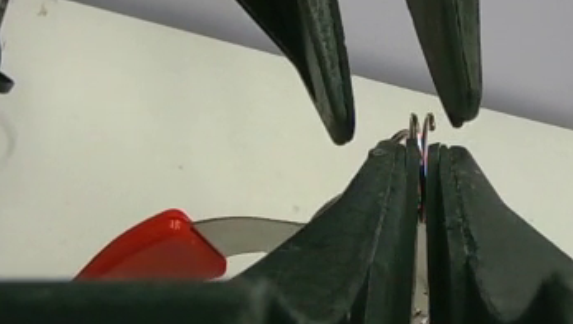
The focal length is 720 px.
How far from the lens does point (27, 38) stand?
65.0cm

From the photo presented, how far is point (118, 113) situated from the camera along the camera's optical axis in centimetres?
61.9

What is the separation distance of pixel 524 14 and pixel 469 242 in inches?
30.72

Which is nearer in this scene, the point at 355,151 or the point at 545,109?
the point at 355,151

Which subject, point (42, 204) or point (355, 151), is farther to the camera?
point (355, 151)

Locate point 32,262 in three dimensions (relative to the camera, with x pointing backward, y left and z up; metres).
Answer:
(-0.491, 0.152, -0.059)

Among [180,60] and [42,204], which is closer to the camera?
[42,204]

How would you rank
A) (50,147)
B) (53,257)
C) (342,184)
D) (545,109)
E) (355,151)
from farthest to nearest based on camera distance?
(545,109), (355,151), (342,184), (50,147), (53,257)

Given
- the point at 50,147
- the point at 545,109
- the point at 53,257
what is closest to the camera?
the point at 53,257

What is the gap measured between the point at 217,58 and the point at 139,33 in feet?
0.248

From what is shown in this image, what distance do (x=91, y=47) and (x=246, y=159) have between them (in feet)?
0.569

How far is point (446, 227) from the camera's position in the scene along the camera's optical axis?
99mm

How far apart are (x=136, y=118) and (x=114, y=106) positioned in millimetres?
19

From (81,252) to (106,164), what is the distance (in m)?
0.085

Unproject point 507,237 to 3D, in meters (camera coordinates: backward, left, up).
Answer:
(-0.092, -0.029, -0.010)

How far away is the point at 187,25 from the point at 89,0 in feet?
0.312

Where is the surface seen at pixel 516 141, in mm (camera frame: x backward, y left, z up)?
(-849, -279, 23)

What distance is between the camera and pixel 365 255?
0.293 feet

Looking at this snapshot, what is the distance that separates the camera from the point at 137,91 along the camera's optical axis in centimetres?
65.0

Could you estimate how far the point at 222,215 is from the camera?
573 mm

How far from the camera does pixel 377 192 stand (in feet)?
0.375

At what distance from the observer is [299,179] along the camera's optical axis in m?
0.644

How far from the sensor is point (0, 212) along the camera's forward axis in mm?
509
